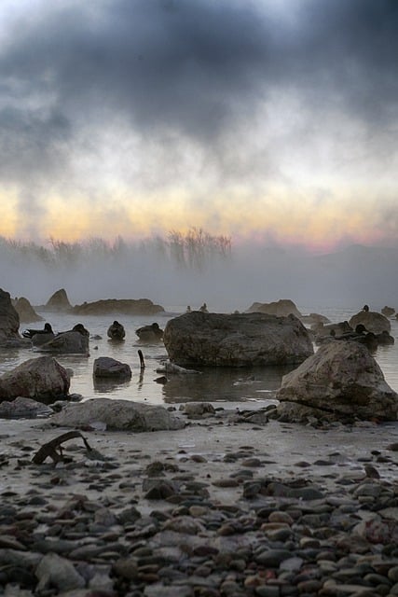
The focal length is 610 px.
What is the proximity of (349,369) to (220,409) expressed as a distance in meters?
2.49

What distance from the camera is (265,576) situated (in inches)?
147

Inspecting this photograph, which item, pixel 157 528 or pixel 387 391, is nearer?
pixel 157 528

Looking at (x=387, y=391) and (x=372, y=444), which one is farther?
(x=387, y=391)

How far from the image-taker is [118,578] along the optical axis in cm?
371

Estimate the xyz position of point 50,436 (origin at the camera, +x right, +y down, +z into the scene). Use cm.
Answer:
(-200, 186, 831)

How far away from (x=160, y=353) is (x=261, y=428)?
1630 centimetres

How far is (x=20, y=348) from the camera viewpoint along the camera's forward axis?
2711 cm

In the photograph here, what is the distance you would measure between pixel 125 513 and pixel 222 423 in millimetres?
4990

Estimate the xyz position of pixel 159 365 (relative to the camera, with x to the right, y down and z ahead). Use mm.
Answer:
(-1294, 2204, 20328)

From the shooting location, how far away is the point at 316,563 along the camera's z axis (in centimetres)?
394

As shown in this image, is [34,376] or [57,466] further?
[34,376]

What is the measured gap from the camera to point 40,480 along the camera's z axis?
5.84m

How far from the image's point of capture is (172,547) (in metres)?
4.14

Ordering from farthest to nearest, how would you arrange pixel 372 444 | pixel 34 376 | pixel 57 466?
1. pixel 34 376
2. pixel 372 444
3. pixel 57 466

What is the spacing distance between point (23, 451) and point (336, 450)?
3.75 m

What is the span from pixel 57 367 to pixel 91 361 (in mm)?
7944

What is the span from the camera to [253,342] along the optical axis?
20.9 metres

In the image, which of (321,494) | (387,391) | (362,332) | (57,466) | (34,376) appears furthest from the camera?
(362,332)

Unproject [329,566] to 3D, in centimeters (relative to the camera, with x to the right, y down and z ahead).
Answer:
(82, 168, 386)

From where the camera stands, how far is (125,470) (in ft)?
20.5

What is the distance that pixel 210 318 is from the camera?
21.9m

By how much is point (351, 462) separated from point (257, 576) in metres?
3.37
